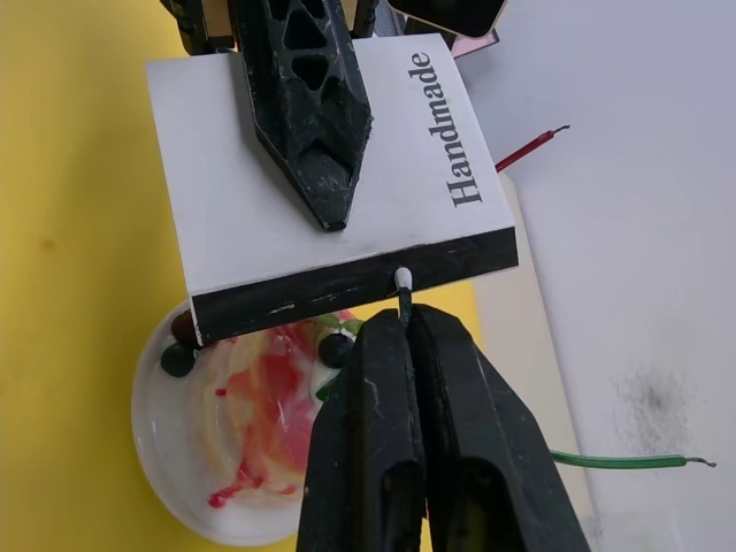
**Question:** Let me know the depth of pixel (78, 446). Measure in cm. Format: JSON
**Answer:** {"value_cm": 17.1}

**Question:** Depth check: which is nearer the camera, pixel (217, 367) or the match seen at (403, 290)? Format: JSON
**Answer:** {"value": "match seen at (403, 290)"}

**Question:** What is the true 3D distance from the match seen at (403, 290) to the matchbox seen at (397, 173), in cm? Format: JSON
**Answer:** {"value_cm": 3.0}

**Question:** ok so the cake seen at (246, 431) and the matchbox seen at (397, 173), which one is further away from the camera in this shot
Format: JSON
**Answer:** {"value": "cake"}

**Question:** Of pixel (332, 181) and pixel (250, 474), which has the smaller depth? Format: JSON
**Answer:** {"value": "pixel (332, 181)"}

**Question:** In terms of depth, which comes first from the camera: pixel (453, 416) or pixel (2, 122)? Format: JSON
**Answer:** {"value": "pixel (453, 416)"}

**Question:** How far off is pixel (35, 248) from whoever took this picture, in cm? Format: JSON
**Answer:** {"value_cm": 18.4}

